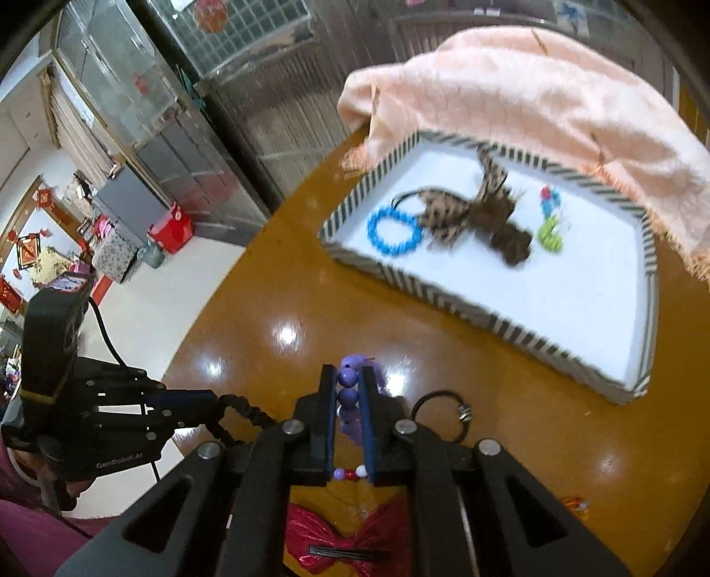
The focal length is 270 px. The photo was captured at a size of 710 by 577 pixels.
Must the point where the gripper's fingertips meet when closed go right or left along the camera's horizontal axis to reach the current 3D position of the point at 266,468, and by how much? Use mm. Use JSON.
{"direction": "left", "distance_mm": 22}

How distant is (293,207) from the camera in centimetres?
37.8

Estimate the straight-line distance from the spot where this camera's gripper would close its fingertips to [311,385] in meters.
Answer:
0.112

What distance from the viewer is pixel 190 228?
2252 mm

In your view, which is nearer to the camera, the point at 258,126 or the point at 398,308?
the point at 398,308

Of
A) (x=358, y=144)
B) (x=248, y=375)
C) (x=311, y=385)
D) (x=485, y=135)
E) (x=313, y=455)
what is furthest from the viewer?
(x=358, y=144)

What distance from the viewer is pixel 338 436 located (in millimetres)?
200

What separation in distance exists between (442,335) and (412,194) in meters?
0.179

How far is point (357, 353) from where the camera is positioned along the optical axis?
9.14 inches

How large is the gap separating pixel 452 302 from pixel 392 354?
0.066 meters

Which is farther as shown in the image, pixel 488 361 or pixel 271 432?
pixel 488 361

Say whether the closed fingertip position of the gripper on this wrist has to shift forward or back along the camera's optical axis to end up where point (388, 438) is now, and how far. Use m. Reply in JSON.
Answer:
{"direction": "back", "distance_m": 0.050}

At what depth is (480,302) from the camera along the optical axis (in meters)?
0.213

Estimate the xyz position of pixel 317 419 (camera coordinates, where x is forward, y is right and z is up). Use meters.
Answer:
(0.088, -0.009, -0.040)

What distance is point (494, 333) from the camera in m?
0.192

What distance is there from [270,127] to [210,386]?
1063 millimetres

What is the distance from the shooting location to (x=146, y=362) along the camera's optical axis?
1.621m

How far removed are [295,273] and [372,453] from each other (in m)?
0.255

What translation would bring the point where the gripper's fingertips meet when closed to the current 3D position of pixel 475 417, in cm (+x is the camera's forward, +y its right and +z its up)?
(4.2, 9.7, -4.8)

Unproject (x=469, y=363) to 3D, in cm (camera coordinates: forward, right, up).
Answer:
(19.4, 10.0, -4.8)

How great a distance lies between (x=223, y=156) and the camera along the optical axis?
1091 mm

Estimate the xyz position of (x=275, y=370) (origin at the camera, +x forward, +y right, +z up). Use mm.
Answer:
(252, -65, -65)

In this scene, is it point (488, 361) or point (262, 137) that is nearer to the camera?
point (488, 361)

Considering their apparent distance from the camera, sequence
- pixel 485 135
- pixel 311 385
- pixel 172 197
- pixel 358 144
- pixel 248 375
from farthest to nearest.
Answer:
pixel 172 197
pixel 358 144
pixel 485 135
pixel 248 375
pixel 311 385

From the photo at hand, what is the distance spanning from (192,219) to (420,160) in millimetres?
2652

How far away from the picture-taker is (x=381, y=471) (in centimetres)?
6.7

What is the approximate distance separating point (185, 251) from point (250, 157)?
4.702 feet
